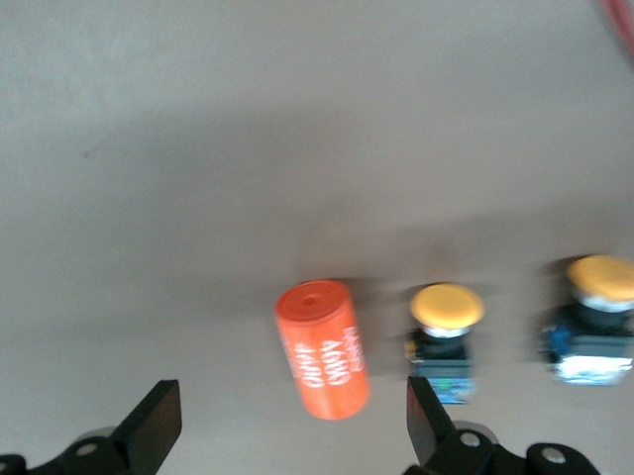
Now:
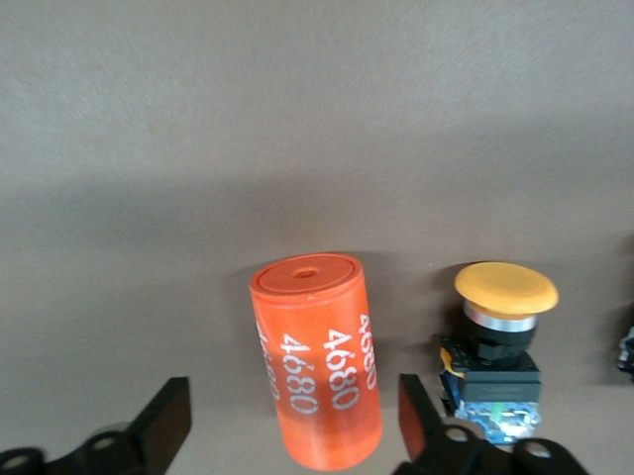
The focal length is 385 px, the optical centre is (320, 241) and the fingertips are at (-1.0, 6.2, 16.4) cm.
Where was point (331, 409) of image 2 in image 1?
[331, 384]
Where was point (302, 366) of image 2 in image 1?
[310, 360]
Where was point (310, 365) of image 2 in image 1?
[315, 360]
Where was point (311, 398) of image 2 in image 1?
[317, 378]
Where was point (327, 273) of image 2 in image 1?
[323, 302]
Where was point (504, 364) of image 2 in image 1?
[446, 355]
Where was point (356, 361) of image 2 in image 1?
[346, 356]
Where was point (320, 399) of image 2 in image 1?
[323, 378]
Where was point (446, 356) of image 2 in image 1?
[409, 347]
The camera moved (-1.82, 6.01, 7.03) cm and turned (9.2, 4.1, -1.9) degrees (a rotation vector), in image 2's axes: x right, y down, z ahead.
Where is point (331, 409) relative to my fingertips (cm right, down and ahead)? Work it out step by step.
Match in image 1: (331, 384)
Lens distortion: small
Without the rotation = (331, 384) rotated by (-9.2, -4.1, 1.9) degrees = (297, 460)
Shift in y = 460 − 409 = 51 px
Pixels from centre = 460 − 241 = 219 px
Depth = (focal length × move down − pixels from centre × move ahead) ÷ shift = (385 × 6.01 − 219 × 7.03) ÷ 51 = (2313.85 − 1539.57) ÷ 51 = 774.28 ÷ 51 = 15.2 cm
Right of the camera = (x − centre x) × depth ÷ focal length = (331 − 320) × 15.2 ÷ 385 = 0.4 cm
Down from the camera = (y − centre y) × depth ÷ focal length = (409 − 241) × 15.2 ÷ 385 = 6.6 cm
Offset = (right, down, depth) − fingertips = (0.4, 6.6, 15.2) − (-1.0, 6.2, 16.4) = (1.4, 0.4, -1.2) cm
Between the fingers? yes
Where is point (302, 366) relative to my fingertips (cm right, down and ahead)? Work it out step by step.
Match in image 1: (310, 360)
Lens distortion: small
Without the rotation = (310, 360) rotated by (-9.2, -4.1, 1.9) degrees = (275, 432)
Shift in y = 432 − 366 = 66 px
Pixels from centre = 432 − 241 = 191 px
Depth = (focal length × move down − pixels from centre × move ahead) ÷ shift = (385 × 6.01 − 191 × 7.03) ÷ 66 = (2313.85 − 1342.73) ÷ 66 = 971.12 ÷ 66 = 14.7 cm
Right of the camera = (x − centre x) × depth ÷ focal length = (302 − 320) × 14.7 ÷ 385 = -0.7 cm
Down from the camera = (y − centre y) × depth ÷ focal length = (366 − 241) × 14.7 ÷ 385 = 4.8 cm
Offset = (right, down, depth) − fingertips = (-0.7, 4.8, 14.7) − (-1.0, 6.2, 16.4) = (0.3, -1.4, -1.7) cm
Between the fingers? maybe
